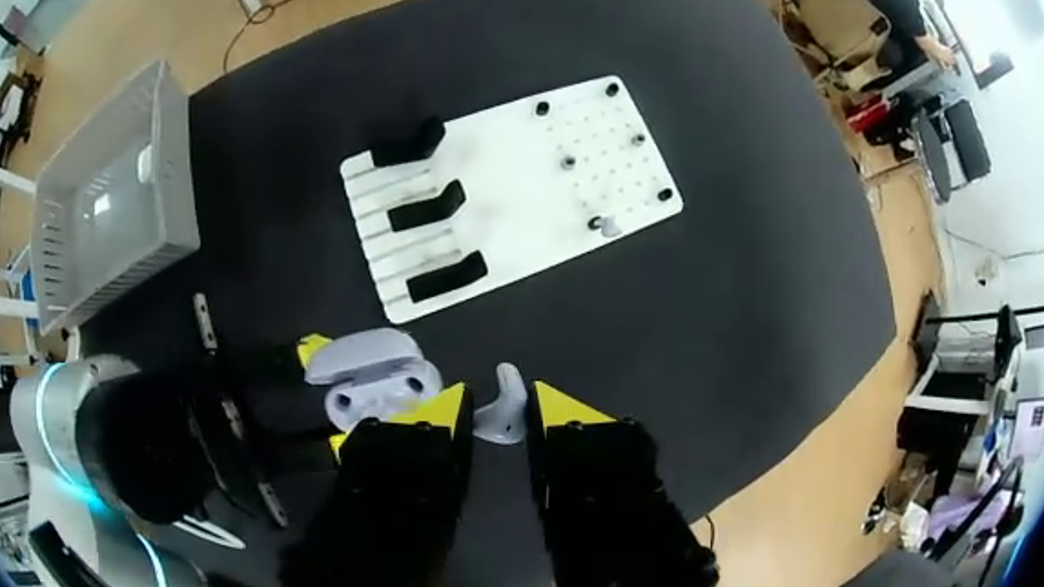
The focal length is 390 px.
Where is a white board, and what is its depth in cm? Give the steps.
Pixel: (542, 177)
Opposite edges: (481, 112), (538, 270)
Apparent size = sqrt((538 - 481)^2 + (270 - 112)^2) = 168 px
Actual size ≈ 15.6 cm
Depth = focal length * actual size / apparent size = 390 * 15.6 / 168 = 36.2 cm
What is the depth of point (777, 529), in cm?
82.3
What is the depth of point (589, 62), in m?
0.376
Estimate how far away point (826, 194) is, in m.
0.391
